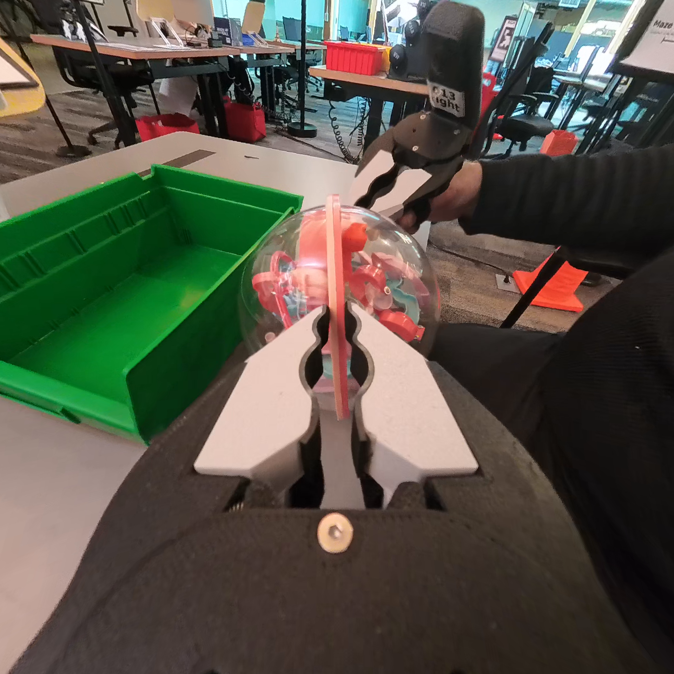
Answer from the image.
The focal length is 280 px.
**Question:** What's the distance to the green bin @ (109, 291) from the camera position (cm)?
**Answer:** 34.4 centimetres

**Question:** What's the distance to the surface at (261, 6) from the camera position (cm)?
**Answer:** 272.4 centimetres

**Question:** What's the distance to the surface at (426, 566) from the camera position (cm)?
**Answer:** 4.5 centimetres

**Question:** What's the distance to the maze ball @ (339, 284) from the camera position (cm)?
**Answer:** 13.6 centimetres

